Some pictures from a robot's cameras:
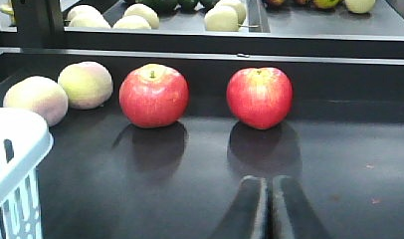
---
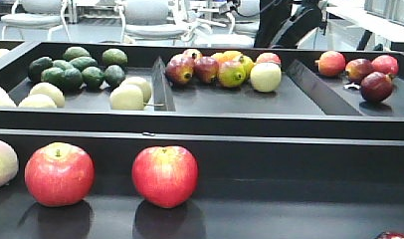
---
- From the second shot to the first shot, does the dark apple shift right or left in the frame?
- Right.
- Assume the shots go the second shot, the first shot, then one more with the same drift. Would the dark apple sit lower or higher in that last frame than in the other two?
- Higher.
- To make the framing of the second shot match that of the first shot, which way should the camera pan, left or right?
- Left.
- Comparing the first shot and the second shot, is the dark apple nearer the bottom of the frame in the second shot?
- Yes.
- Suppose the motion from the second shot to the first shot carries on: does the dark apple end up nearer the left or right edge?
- Right.
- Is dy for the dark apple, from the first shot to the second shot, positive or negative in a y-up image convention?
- Negative.
